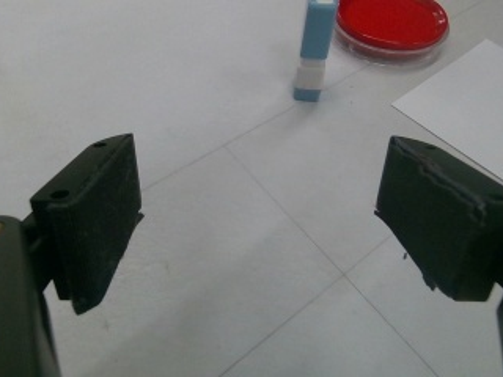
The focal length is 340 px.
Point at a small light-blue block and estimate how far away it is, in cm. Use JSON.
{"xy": [312, 41], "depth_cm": 17.8}
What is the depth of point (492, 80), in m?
0.219
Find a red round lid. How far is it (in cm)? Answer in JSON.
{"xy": [390, 24], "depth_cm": 23.2}
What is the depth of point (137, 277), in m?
0.148
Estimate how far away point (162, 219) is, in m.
0.164
